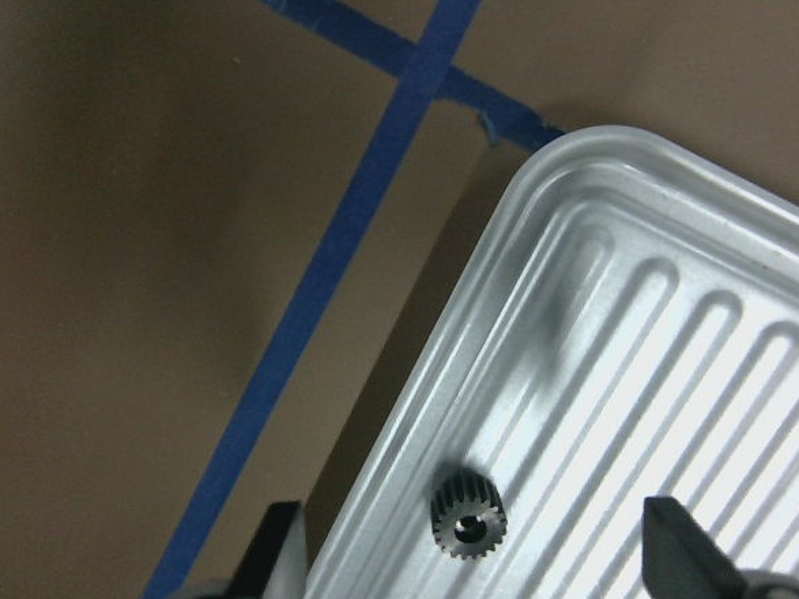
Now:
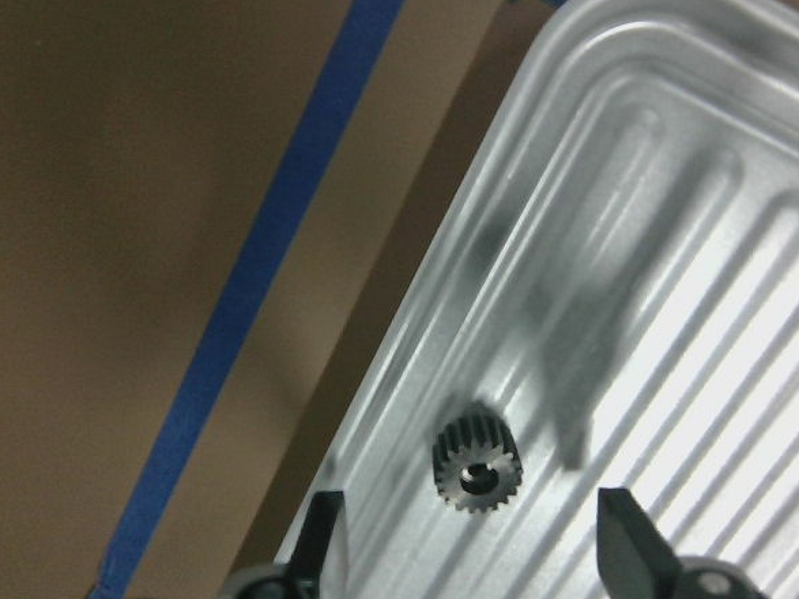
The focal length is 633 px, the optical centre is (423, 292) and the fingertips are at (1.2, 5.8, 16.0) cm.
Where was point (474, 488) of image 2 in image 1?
[466, 538]
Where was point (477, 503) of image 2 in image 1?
[468, 550]
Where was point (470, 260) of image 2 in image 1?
[462, 345]
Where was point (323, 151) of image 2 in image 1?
[343, 258]
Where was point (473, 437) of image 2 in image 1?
[465, 493]
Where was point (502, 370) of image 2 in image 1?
[489, 436]
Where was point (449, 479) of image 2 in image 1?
[445, 530]
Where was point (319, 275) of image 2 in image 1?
[337, 358]
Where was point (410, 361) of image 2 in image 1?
[412, 428]
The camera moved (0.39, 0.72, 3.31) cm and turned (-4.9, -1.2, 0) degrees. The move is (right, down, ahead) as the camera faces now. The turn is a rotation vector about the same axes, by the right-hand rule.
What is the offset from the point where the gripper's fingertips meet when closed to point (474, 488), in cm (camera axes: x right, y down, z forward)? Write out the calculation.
In image 1: (466, 538)
Lens distortion: small
Without the rotation = (466, 538) rotated by (4.9, 1.2, 0) degrees = (478, 478)
Disparity in y = 478 - 488 = -10 px
Pixels from centre = 478 - 292 = 186 px
Depth = (focal length * move down - pixels from centre * move ahead) / disparity = (633 * 0.72 - 186 * 3.31) / (-10) = (455.76 - 615.66) / (-10) = -159.9 / (-10) = 16.0 cm
Right of the camera = (x - centre x) * depth / focal length = (474 - 423) * 16.0 / 633 = 1.3 cm
Down from the camera = (y - centre y) * depth / focal length = (488 - 292) * 16.0 / 633 = 5.0 cm
From the fingertips = (right, down, depth) - fingertips = (1.3, 5.0, 16.0) - (1.2, 5.8, 16.0) = (0.1, -0.8, 0.0) cm
Between the fingers? yes
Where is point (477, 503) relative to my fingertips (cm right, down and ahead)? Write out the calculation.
In image 1: (468, 550)
Lens distortion: small, but the parallax is too slight for a reliable depth
Depth by eye ≈ 15.7 cm
Right of the camera = (x - centre x) * depth / focal length = (477 - 423) * 15.7 / 633 = 1.3 cm
Down from the camera = (y - centre y) * depth / focal length = (503 - 292) * 15.7 / 633 = 5.2 cm
From the fingertips = (right, down, depth) - fingertips = (1.3, 5.2, 15.7) - (1.2, 5.8, 16.0) = (0.1, -0.6, -0.3) cm
Between the fingers? yes
